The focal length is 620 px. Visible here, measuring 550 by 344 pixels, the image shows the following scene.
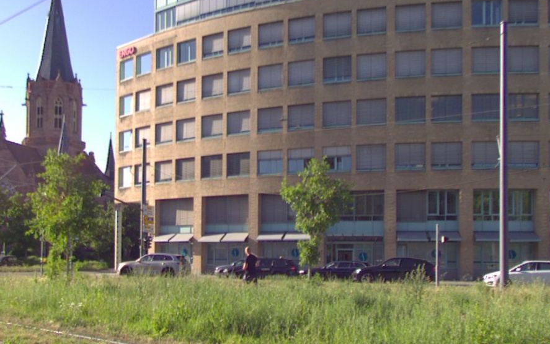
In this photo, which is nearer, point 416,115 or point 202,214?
point 416,115

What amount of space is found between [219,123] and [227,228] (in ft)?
29.4

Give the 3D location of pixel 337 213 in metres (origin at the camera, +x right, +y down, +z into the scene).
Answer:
(2.10, 1.40, 21.94)

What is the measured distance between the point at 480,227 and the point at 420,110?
9.74m

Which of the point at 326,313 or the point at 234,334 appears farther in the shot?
the point at 326,313

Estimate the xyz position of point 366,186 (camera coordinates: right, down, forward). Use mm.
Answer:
(6985, 1170, 49871)

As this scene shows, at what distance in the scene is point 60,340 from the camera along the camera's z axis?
10.00 m

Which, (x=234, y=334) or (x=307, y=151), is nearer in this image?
(x=234, y=334)

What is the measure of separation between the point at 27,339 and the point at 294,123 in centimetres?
4324

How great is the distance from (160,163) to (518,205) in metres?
30.1

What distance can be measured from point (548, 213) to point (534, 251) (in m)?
2.93

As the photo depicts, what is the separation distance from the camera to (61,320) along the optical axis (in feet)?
39.8

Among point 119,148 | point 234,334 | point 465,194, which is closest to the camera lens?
point 234,334

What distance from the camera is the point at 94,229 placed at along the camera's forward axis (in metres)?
19.6

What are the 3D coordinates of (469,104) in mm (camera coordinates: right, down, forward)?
(14446, -4782, 50055)

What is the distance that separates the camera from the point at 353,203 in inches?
872

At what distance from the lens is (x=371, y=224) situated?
50150 mm

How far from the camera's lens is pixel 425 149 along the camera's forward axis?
4979 cm

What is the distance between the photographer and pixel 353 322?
9956mm

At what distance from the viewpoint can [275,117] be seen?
52.8m

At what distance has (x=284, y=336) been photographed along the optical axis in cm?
942

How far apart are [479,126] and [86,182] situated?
37.1 metres

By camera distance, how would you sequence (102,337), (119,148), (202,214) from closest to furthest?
(102,337) → (202,214) → (119,148)
